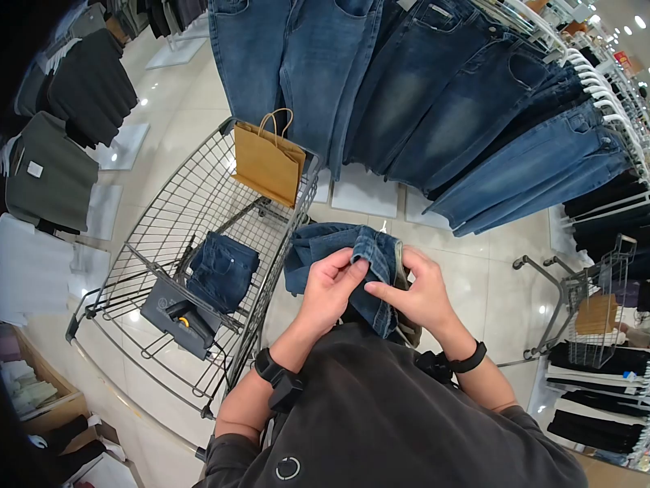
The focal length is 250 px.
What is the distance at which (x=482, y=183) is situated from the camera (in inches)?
33.41

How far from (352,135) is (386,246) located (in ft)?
2.380

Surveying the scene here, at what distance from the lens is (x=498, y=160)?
0.695 metres

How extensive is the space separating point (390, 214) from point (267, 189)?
0.856 m

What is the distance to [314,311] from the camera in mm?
298

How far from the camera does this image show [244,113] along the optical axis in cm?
74.9

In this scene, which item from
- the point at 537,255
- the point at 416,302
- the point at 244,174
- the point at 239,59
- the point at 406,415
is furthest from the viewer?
the point at 537,255

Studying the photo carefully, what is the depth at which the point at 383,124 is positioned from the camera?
797 millimetres

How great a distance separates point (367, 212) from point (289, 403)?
1268mm

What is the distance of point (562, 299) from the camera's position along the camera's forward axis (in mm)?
1163

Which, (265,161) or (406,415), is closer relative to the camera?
(406,415)

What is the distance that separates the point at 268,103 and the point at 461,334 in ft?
2.631

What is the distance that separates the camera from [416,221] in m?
1.509

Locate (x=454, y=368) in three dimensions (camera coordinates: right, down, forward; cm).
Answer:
(18.0, 18.0, 28.9)

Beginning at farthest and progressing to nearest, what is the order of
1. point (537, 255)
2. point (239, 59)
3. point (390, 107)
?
point (537, 255), point (390, 107), point (239, 59)

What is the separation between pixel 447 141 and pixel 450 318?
696 mm

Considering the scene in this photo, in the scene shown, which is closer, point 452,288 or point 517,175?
point 517,175

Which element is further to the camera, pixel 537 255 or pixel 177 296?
pixel 537 255

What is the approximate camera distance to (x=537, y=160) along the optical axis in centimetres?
58.6

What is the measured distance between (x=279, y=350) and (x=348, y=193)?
1.299m

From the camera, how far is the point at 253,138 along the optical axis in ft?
2.223

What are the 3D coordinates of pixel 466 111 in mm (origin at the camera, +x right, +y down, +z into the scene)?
(409, -410, 586)

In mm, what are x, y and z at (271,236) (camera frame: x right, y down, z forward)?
(-204, -29, 940)
